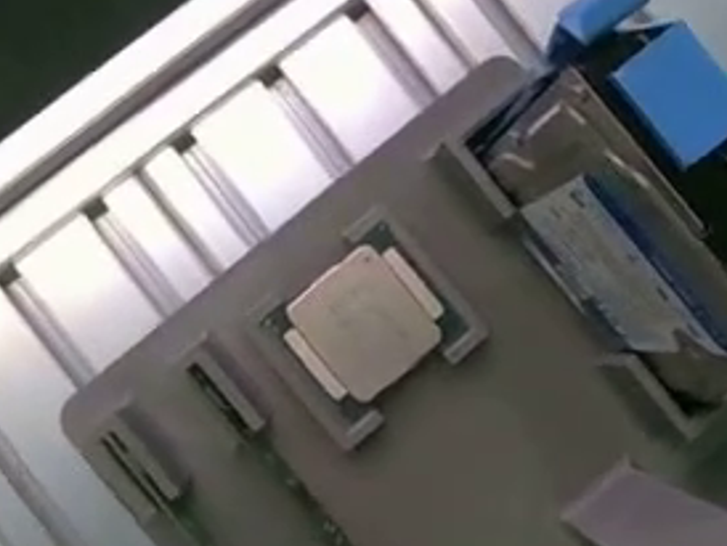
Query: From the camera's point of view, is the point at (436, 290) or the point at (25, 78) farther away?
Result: It would be the point at (25, 78).
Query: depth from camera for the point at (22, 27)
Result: Depth: 124.8 cm.
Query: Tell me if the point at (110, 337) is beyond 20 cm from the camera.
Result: yes
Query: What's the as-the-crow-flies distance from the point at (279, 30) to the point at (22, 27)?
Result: The distance is about 96.4 cm.
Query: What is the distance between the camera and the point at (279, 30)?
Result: 38.4 cm or so.
